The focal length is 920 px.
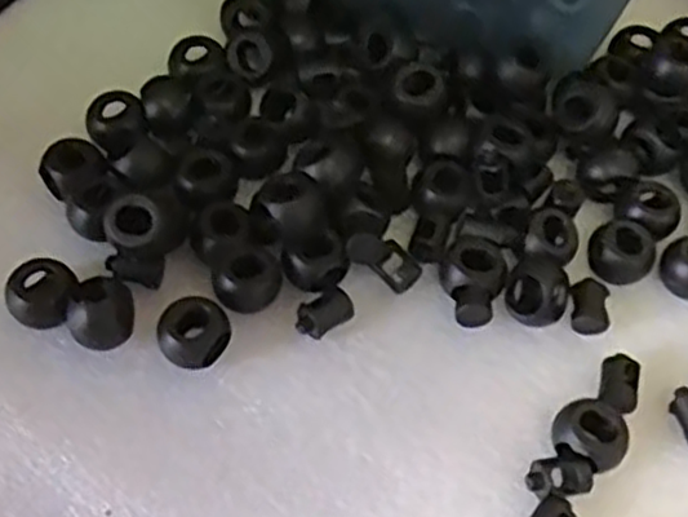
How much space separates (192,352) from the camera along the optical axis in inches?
8.74

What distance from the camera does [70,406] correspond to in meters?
0.220

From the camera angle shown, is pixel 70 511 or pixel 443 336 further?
pixel 443 336

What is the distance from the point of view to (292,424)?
0.737 feet

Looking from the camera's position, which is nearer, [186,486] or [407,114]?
[186,486]

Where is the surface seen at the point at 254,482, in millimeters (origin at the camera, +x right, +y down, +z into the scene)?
(-21, 53, 215)

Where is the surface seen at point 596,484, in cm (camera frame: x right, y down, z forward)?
(6.0, 5.4, 22.0)

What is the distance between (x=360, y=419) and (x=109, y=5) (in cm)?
14.9

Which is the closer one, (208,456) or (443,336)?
(208,456)

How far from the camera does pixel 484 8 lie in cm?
27.2

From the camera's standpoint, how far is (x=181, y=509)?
0.209 m

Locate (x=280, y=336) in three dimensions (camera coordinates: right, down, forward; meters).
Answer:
(-0.016, 0.020, 0.235)

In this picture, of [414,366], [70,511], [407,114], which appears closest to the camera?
[70,511]

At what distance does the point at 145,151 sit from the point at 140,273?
34mm

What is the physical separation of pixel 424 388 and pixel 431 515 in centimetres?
3.3

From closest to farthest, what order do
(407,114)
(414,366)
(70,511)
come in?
1. (70,511)
2. (414,366)
3. (407,114)

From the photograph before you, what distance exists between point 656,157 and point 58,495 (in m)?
0.189

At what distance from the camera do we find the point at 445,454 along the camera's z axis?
0.226 m

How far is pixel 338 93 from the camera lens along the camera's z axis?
10.35 inches

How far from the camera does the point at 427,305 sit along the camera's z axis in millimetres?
246

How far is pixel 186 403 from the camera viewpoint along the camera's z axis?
22.2cm

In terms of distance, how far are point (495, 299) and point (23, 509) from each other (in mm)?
127

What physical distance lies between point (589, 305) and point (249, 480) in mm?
101
